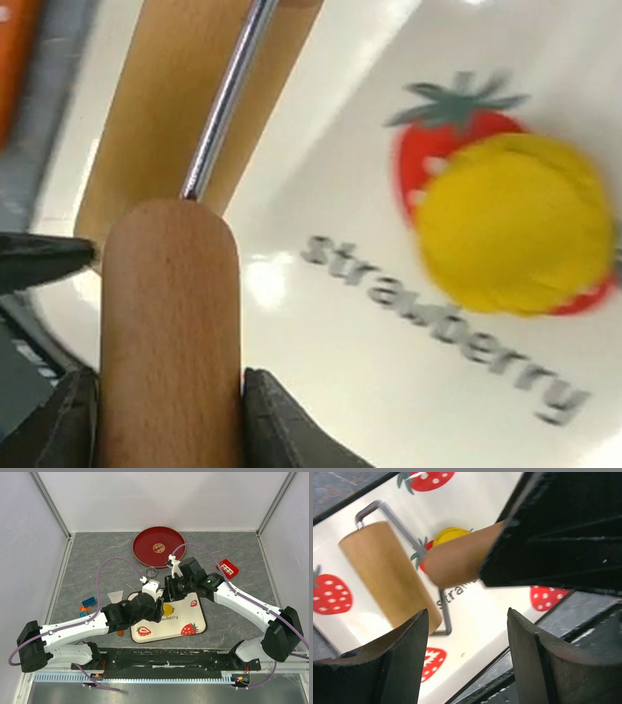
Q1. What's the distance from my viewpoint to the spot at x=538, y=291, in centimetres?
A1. 26.1 cm.

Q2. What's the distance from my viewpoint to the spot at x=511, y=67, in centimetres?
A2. 26.9 cm.

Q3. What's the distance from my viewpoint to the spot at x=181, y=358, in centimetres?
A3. 13.0 cm.

